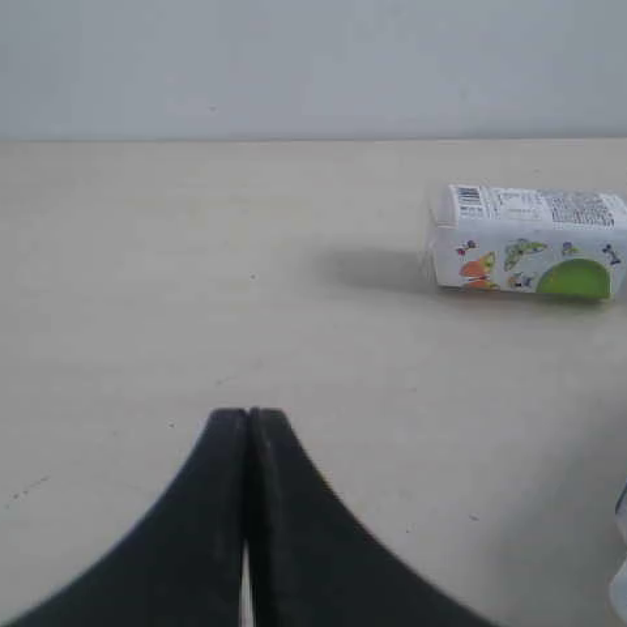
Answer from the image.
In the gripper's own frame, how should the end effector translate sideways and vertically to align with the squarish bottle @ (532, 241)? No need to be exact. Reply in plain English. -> Shift 7 inches to the right and 2 inches down.
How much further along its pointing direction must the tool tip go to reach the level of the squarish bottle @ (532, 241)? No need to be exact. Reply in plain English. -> That'd be 11 inches.
